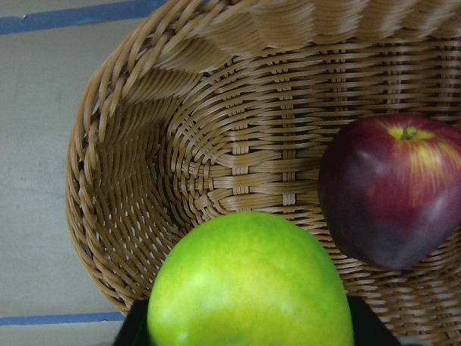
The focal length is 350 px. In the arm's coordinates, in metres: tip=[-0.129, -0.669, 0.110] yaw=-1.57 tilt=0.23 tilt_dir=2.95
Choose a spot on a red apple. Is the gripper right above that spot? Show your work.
Red apple: pixel (390, 167)
Where the gripper would land: (241, 214)
Error right in the picture ≈ 0.071 m
Error up in the picture ≈ 0.055 m
Picture right, in the arm's axes = (cos(yaw), sin(yaw)) = (cos(-1.57), sin(-1.57)) = (0.001, -1.000)
Picture up, in the arm's axes = (-sin(yaw), cos(yaw)) = (1.000, 0.001)
Move = error right · picture right + error up · picture up = 0.071 · (0.001, -1.000) + 0.055 · (1.000, 0.001) = (0.055, -0.071) m
New position = tip + move = (-0.129, -0.669) + (0.055, -0.071) = (-0.074, -0.740) m
Distance to move = √(0.055² + (-0.071)²) = 0.090 m
Lined up (within 0.02 m)? 0.090 ≥ 0.02, so no
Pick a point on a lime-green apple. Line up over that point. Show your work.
Lime-green apple: pixel (249, 292)
Where the gripper would land: (241, 214)
Error right in the picture ≈ 0.000 m
Error up in the picture ≈ 0.033 m, ignoring height (the point only appears below the landing spot because of the viewpoint)
Picture right, in the arm's axes = (cos(yaw), sin(yaw)) = (cos(-1.57), sin(-1.57)) = (0.001, -1.000)
Picture up, in the arm's axes = (-sin(yaw), cos(yaw)) = (1.000, 0.001)
Move = error right · picture right + error up · picture up = 0.000 · (0.001, -1.000) + 0.033 · (1.000, 0.001) = (0.033, 0.000) m
New position = tip + move = (-0.129, -0.669) + (0.033, 0.000) = (-0.096, -0.669) m
Distance to move = √(0.033² + 0.000²) = 0.033 m
Lined up already (within 0.02 m)? 0.033 ≥ 0.02, so no
